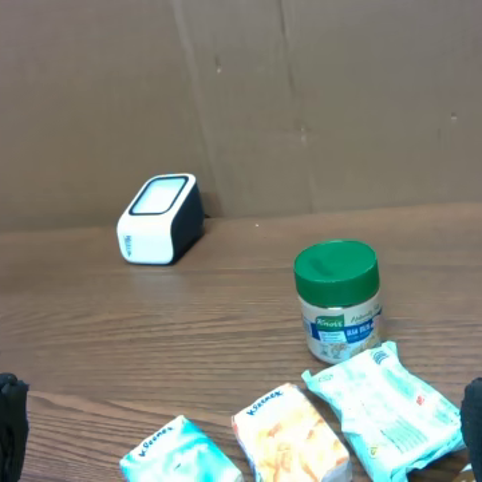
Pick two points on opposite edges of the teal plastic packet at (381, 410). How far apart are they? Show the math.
True size: about 6.0 cm
Endpoints: (345, 436), (423, 382)
Size in the image = sqrt((423 - 345)^2 + (436 - 382)^2) = 95 px
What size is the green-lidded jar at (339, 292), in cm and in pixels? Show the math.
True size: about 9.4 cm
Endpoints: (331, 240), (350, 356)
Size in the image = sqrt((350 - 331)^2 + (356 - 240)^2) = 118 px
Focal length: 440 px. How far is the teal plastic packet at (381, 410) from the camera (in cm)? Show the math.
Depth = focal length * true size / size in the image = 440 * 6.0 / 95 = 27.8 cm
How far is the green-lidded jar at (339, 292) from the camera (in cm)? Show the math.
Depth = focal length * true size / size in the image = 440 * 9.4 / 118 = 35.1 cm
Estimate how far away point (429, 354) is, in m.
0.344
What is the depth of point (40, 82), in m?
0.701
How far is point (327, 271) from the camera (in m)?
0.329
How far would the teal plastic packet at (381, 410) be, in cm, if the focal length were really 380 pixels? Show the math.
Depth = focal length * true size / size in the image = 380 * 6.0 / 95 = 24.0 cm
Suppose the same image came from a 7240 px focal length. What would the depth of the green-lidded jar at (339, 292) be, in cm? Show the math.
Depth = focal length * true size / size in the image = 7240 * 9.4 / 118 = 576.7 cm
